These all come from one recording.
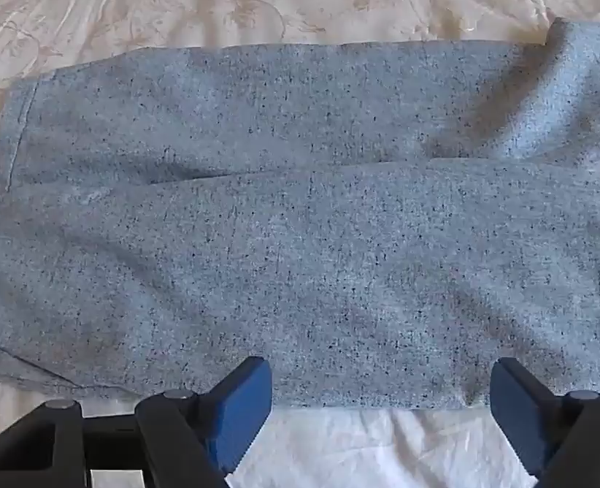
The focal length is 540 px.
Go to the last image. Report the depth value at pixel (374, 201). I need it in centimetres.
Approx. 42.0 cm

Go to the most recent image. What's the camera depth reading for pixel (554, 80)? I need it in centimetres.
Approx. 44.5 cm

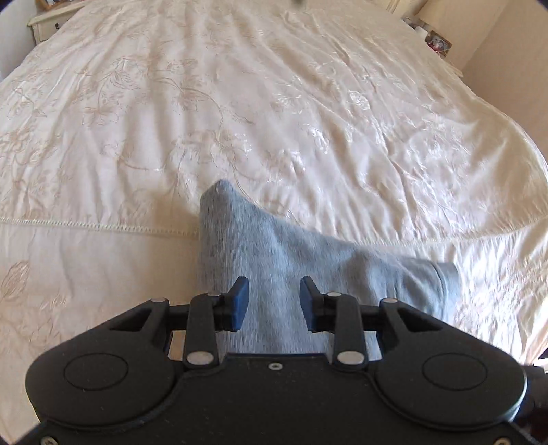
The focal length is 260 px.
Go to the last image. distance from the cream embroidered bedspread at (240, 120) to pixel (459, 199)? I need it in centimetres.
Approx. 39.6 cm

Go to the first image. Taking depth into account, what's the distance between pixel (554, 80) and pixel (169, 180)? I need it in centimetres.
Approx. 36.4 cm

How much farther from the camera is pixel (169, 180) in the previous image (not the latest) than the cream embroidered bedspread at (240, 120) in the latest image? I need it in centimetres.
17.5 cm

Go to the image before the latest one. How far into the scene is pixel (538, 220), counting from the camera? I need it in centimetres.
Approx. 39.1 cm

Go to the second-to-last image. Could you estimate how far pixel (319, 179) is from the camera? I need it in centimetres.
Approx. 43.1 cm

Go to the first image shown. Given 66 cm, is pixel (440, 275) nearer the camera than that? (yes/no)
Yes

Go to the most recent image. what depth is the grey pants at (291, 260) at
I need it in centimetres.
Approx. 22.0 cm

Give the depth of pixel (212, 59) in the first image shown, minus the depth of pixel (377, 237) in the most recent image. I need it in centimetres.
26.2 cm

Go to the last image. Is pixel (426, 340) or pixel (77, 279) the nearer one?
Pixel (426, 340)

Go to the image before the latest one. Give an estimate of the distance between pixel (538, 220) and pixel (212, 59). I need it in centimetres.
Approx. 36.3 cm

